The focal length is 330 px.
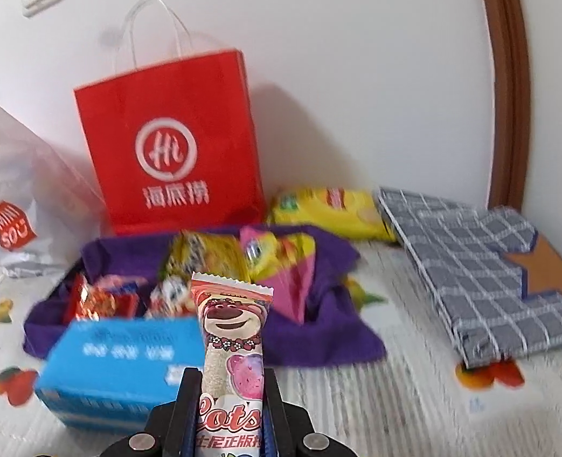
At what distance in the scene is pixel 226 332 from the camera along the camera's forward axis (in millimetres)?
113

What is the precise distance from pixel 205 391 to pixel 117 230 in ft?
1.439

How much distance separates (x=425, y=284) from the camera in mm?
344

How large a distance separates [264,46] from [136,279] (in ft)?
1.311

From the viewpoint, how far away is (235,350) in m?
0.106

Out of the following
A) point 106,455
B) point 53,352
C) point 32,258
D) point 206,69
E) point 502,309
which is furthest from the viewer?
point 32,258

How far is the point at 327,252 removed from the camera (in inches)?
15.68

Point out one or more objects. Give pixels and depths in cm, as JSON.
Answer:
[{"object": "purple cloth", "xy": [325, 337], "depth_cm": 26.6}, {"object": "slim bear-print bar", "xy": [230, 359], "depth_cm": 10.3}]

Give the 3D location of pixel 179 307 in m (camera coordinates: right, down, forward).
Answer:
(-0.090, 0.070, 0.280)

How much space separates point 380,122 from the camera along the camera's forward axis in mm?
527

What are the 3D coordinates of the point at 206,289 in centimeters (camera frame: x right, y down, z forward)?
(-3.1, 2.5, 13.3)

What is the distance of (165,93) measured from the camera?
0.377 m

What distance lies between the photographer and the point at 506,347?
24.3 centimetres

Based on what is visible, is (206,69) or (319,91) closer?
(206,69)

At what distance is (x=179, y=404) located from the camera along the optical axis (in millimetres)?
82

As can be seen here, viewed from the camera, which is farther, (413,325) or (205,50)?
(205,50)

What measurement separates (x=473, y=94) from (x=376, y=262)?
0.386 metres

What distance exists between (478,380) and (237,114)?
383 mm
